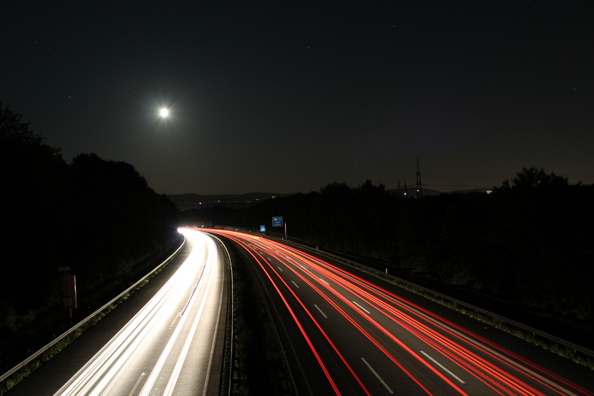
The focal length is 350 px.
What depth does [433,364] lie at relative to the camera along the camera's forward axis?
14414 millimetres

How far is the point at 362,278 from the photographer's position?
34.4 m

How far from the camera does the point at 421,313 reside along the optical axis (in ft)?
72.5

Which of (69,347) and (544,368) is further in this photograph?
(69,347)

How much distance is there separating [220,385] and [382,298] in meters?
16.2

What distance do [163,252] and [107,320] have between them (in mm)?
46974

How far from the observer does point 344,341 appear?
17.3m

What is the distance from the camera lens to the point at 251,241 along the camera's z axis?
7944 centimetres

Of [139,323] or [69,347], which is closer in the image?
[69,347]

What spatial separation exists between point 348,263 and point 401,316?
22.5 m

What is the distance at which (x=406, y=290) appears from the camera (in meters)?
28.8

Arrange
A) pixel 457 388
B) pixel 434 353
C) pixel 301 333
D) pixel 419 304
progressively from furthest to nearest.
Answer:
pixel 419 304 > pixel 301 333 > pixel 434 353 > pixel 457 388

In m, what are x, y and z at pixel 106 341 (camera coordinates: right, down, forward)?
(-9.63, 7.25, 17.45)

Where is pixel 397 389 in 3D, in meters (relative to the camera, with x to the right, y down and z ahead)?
(3.63, 6.89, 12.48)

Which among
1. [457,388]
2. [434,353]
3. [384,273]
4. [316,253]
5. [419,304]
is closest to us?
[457,388]

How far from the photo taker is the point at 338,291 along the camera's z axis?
28.8 meters

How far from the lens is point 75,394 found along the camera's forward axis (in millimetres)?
12352

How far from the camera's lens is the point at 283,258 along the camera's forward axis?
50688 millimetres

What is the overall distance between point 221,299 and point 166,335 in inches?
318

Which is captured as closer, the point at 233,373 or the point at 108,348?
the point at 233,373

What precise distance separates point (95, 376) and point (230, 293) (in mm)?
13974

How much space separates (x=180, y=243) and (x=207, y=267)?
132ft

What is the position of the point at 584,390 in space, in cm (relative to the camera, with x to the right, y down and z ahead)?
(1015, 679, 1221)
